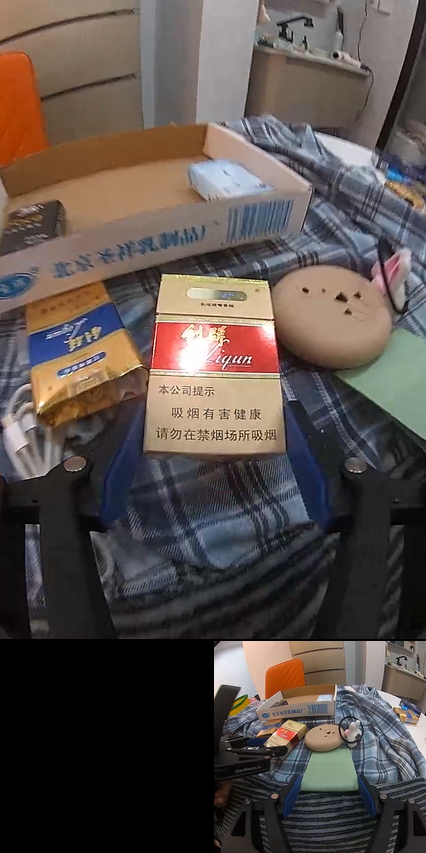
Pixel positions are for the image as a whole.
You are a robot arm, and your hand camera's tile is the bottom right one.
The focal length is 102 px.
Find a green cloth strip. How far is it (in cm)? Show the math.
Position in the image: (330, 770)
Edges: (305, 770), (355, 769)
Apparent span = sqrt((355 - 305)^2 + (770 - 769)^2) = 50 px
Real span ≈ 6.8 cm
Depth = focal length * real span / apparent span = 102 * 6.8 / 50 = 13.9 cm
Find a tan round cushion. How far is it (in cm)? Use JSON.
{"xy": [323, 738], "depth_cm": 19.4}
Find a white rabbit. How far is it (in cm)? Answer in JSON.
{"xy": [353, 734], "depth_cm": 18.8}
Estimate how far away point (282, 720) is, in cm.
25.7
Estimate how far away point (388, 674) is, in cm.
87.9
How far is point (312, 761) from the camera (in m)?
0.16
